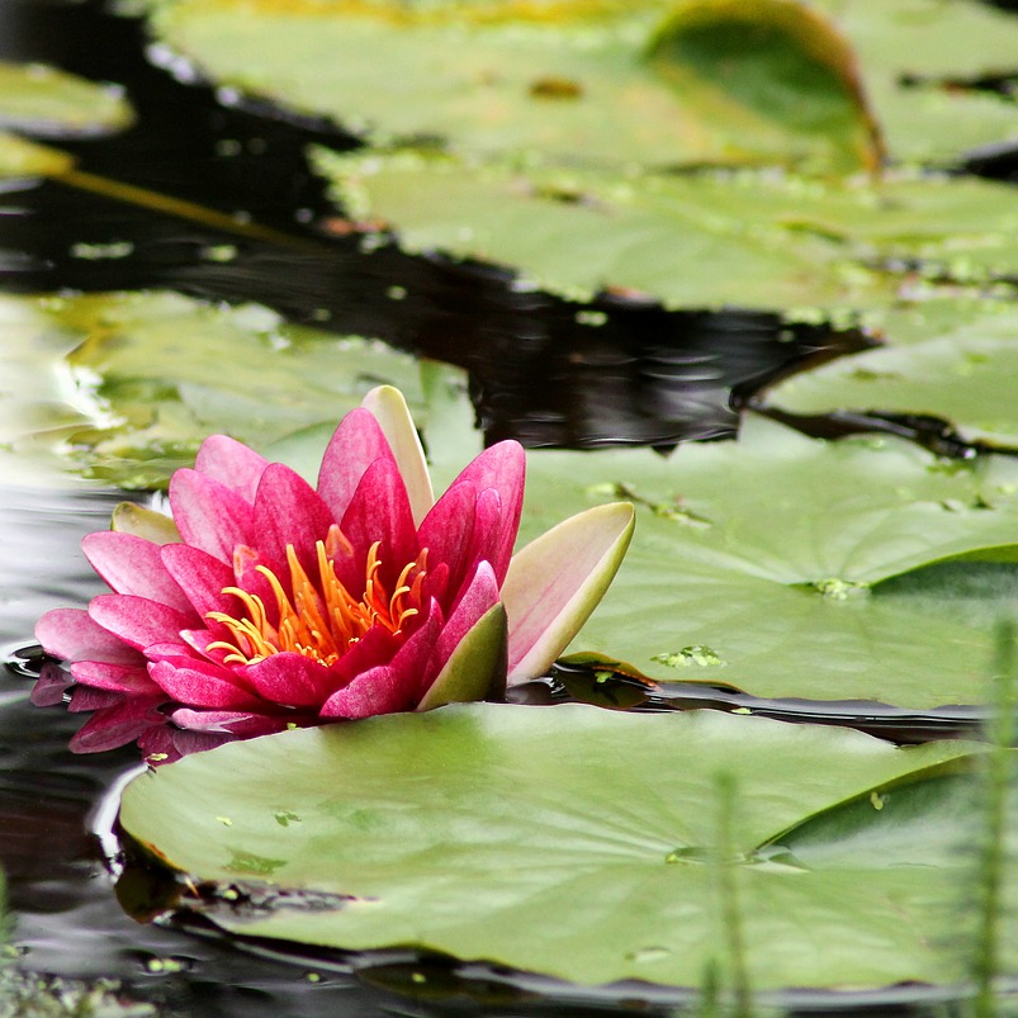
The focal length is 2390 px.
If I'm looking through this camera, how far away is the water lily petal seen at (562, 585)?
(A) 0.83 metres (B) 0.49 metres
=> B
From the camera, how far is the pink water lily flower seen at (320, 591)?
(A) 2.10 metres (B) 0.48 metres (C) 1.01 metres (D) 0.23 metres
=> B
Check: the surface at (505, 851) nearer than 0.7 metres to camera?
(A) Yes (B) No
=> A
